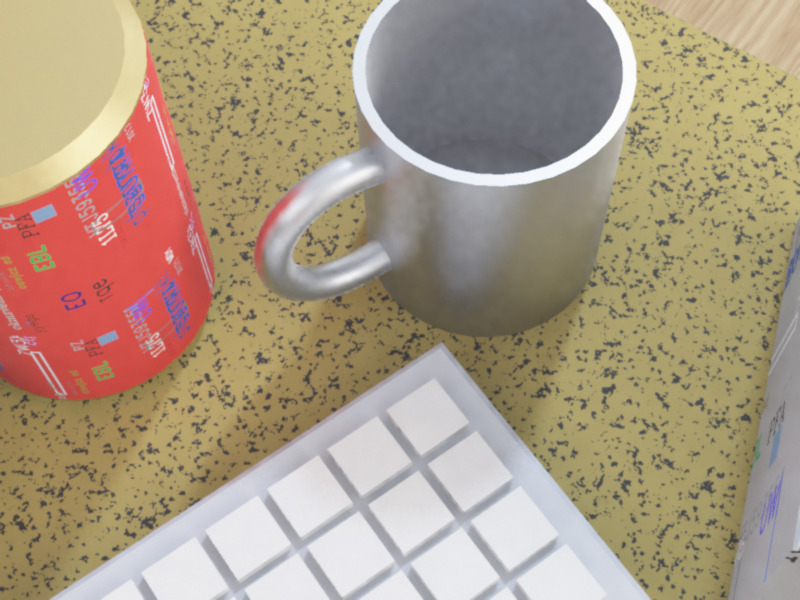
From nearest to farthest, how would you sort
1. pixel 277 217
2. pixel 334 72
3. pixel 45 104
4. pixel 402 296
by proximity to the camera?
pixel 45 104 < pixel 277 217 < pixel 402 296 < pixel 334 72

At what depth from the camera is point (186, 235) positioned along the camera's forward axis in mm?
339

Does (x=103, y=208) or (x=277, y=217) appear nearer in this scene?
(x=103, y=208)

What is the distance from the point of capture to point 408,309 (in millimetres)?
376

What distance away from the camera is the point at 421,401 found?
0.346m

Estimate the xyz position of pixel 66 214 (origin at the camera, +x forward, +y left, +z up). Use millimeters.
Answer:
(284, 74, 19)

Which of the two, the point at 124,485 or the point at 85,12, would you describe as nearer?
the point at 85,12

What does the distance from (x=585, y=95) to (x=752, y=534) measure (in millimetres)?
126

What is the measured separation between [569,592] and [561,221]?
93 millimetres

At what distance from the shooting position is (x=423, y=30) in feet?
1.137

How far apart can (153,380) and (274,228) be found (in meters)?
0.077

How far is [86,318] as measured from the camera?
0.323m

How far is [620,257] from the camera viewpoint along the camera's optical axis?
1.261 ft

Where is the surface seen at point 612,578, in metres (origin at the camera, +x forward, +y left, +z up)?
(0.325, -0.054, -0.071)

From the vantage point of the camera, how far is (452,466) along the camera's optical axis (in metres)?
0.337

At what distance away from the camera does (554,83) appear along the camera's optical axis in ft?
1.196

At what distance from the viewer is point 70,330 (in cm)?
32.5

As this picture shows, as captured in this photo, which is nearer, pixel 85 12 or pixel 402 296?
pixel 85 12

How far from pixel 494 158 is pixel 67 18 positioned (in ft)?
0.494

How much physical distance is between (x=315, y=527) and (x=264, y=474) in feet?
0.070

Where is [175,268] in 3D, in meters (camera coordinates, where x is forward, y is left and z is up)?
(0.338, 0.059, 0.008)

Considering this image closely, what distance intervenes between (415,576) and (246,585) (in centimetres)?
4.3

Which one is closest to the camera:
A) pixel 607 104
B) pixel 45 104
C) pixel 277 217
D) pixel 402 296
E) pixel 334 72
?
pixel 45 104
